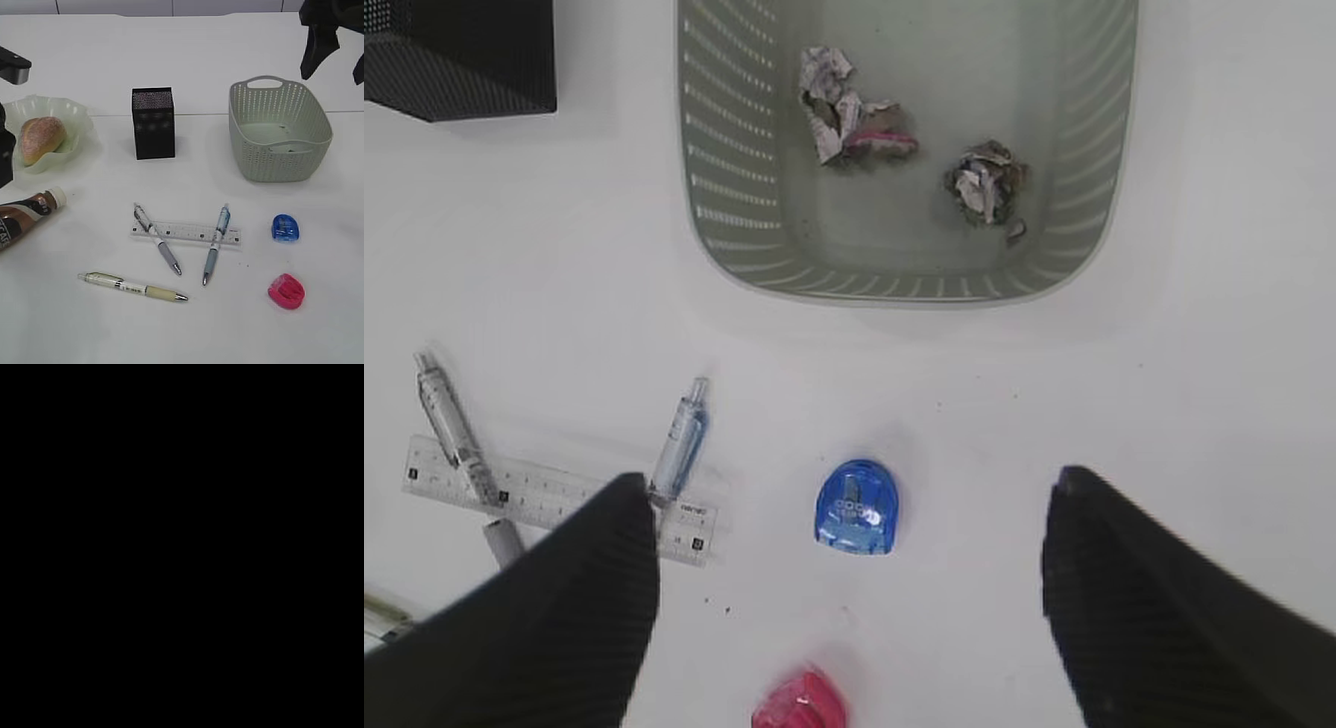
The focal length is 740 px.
how far apart the blue sharpener located at (858, 508) and the point at (609, 495)
Answer in centimeters. 23.4 cm
What's the distance to the blue sharpener located at (858, 508) from the camera position in centimeters? 33.2 cm
For the log: distance between the point at (699, 704) and the point at (473, 85) in centimeters? 30.5 cm
